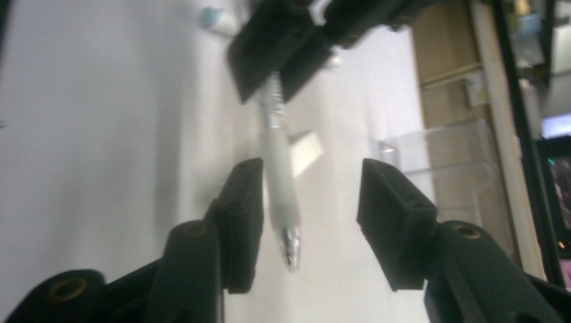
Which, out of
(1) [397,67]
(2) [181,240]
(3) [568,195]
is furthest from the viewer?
(3) [568,195]

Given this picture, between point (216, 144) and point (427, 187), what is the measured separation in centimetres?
23.0

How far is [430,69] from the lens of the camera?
158.3 cm

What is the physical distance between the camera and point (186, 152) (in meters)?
0.147

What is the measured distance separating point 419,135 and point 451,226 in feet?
0.872

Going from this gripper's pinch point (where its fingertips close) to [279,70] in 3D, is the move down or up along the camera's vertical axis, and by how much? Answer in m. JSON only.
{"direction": "up", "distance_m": 0.047}

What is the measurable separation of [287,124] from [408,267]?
0.502 ft

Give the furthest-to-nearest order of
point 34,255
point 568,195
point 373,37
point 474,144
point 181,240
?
point 568,195 → point 373,37 → point 474,144 → point 34,255 → point 181,240

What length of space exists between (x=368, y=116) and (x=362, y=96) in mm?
23

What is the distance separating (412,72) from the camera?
50.4cm

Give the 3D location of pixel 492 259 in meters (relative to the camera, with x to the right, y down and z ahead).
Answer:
(0.041, 0.019, 0.058)

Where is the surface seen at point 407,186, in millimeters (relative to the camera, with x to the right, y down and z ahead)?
(33, 7, 79)

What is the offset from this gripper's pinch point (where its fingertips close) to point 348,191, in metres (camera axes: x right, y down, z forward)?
(0.048, 0.021, 0.153)

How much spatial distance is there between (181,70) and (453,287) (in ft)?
0.489

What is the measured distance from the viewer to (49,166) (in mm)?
105

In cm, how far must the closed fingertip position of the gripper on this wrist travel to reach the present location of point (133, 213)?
7.6

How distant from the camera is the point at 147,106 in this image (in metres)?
0.136

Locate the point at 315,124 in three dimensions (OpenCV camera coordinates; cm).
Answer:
(2.5, -3.1, 24.3)

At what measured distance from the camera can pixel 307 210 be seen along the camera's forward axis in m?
0.216

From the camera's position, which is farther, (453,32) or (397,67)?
(453,32)

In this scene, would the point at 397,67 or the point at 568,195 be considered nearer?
the point at 397,67

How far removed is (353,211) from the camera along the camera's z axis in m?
0.266

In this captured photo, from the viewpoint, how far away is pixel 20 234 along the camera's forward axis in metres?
0.096

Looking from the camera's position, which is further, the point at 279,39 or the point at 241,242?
the point at 279,39

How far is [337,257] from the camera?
23.5 centimetres

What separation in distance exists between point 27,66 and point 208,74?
80 mm

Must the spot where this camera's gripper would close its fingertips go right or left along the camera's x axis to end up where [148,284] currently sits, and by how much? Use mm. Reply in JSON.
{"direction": "left", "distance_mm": 38}
